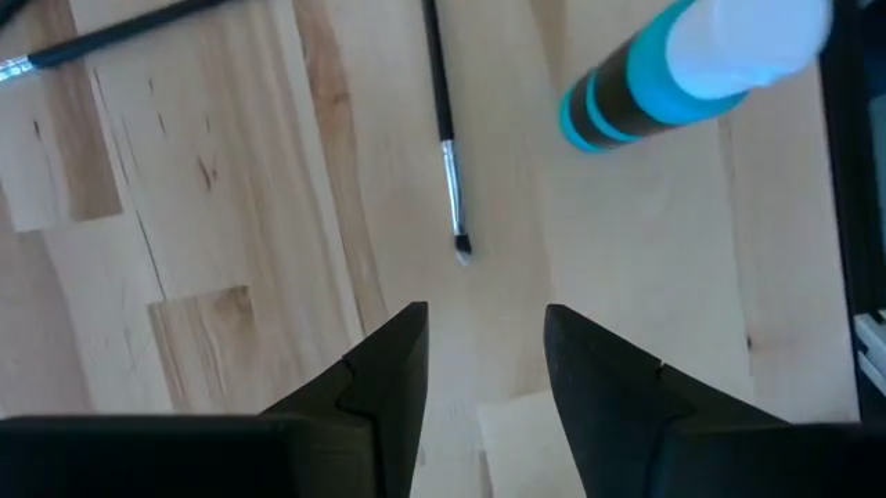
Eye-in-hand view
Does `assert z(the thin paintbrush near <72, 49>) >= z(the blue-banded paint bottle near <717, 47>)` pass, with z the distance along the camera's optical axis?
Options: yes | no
yes
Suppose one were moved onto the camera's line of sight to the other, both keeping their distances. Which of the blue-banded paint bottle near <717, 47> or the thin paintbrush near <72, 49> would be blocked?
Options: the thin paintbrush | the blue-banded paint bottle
the thin paintbrush
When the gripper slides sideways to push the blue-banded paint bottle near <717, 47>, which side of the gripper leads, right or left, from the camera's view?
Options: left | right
right
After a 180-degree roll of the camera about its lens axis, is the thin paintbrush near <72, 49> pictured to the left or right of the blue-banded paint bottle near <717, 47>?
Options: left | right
right
